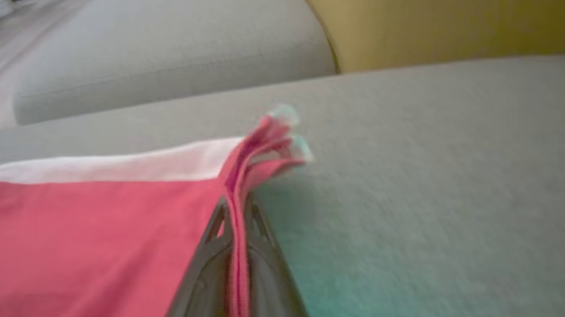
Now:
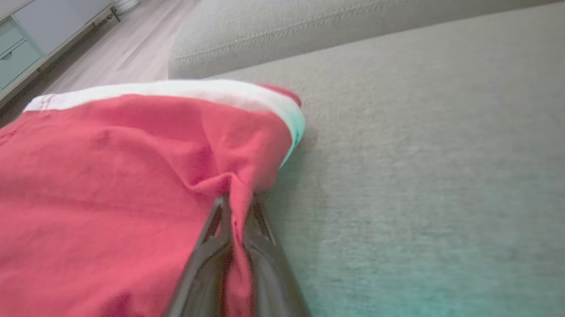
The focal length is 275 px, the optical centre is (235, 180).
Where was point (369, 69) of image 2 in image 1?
[122, 138]
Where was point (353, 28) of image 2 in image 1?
[172, 84]
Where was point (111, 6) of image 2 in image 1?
out of view
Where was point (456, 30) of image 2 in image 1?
[187, 110]
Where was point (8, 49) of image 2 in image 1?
out of view
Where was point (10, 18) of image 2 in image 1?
out of view
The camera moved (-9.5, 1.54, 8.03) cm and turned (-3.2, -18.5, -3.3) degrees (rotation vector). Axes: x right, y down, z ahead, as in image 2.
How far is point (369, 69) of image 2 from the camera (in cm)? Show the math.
Same point in image 1: (122, 138)
Lens distortion: small
Corrected for the turn = (122, 138) rotated by (3.2, 18.5, 3.3) degrees = (219, 122)
Shift in x = 219 − 369 = -150 px
Pixels from centre = 219 − 235 = -16 px
Depth = (focal length × move right − pixels from centre × move ahead) ÷ shift = (275 × (-9.5) − (-16) × 8.03) ÷ (-150) = (-2612.5 − (-128.48)) ÷ (-150) = -2484.02 ÷ (-150) = 16.6 cm
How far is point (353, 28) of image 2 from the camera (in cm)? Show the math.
Same point in image 1: (172, 84)
Lens distortion: small
Corrected for the turn = (172, 84) rotated by (3.2, 18.5, 3.3) degrees = (268, 67)
Shift in x = 268 − 353 = -85 px
Pixels from centre = 268 − 235 = 33 px
Depth = (focal length × move right − pixels from centre × move ahead) ÷ shift = (275 × (-9.5) − 33 × 8.03) ÷ (-85) = (-2612.5 − 264.99) ÷ (-85) = -2877.49 ÷ (-85) = 33.9 cm
